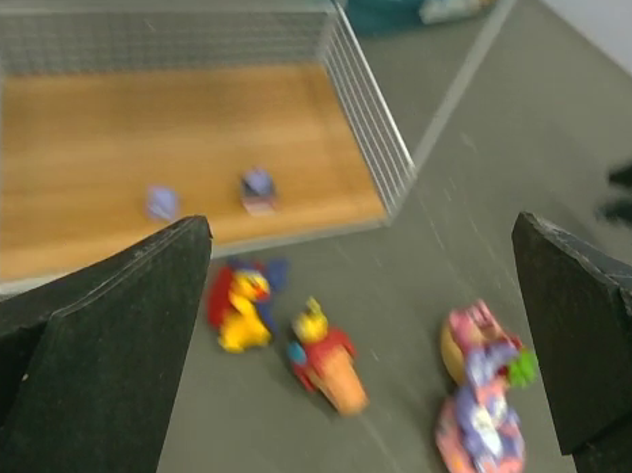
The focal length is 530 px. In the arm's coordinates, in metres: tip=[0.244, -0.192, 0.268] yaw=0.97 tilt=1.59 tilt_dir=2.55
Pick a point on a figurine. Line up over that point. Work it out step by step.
Figurine: pixel (323, 348)
Going straight down, the gripper lands at: (260, 446)
Gap right in the picture ≈ 0.030 m
Gap up in the picture ≈ 0.052 m
Picture right, in the arm's axes = (cos(yaw), sin(yaw)) = (cos(0.97), sin(0.97)) = (0.565, 0.825)
Picture up, in the arm's axes = (-sin(yaw), cos(yaw)) = (-0.825, 0.565)
Move = gap right × picture right + gap up × picture up = 0.030 × (0.565, 0.825) + 0.052 × (-0.825, 0.565) = (-0.026, 0.054) m
New position = tip + move = (0.244, -0.192) + (-0.026, 0.054) = (0.218, -0.138) m
Distance to move = √((-0.026)² + 0.054²) = 0.060 m
Lined up before moving (within 0.02 m)? 0.060 ≥ 0.02, so no
